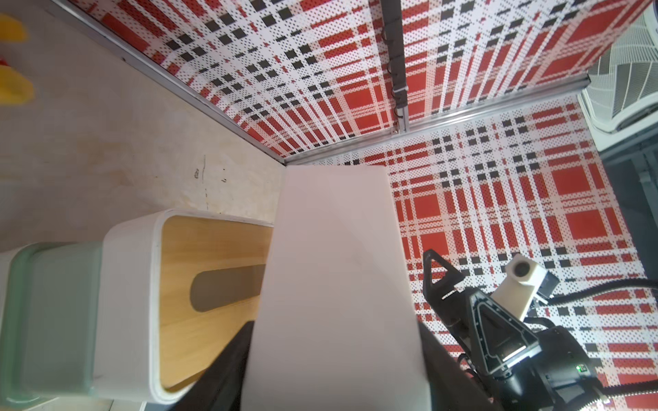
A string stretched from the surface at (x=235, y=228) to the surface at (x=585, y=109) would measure 941 mm.
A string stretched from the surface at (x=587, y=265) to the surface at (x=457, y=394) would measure 809 mm.
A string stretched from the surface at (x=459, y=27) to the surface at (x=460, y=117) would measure 329 mm.
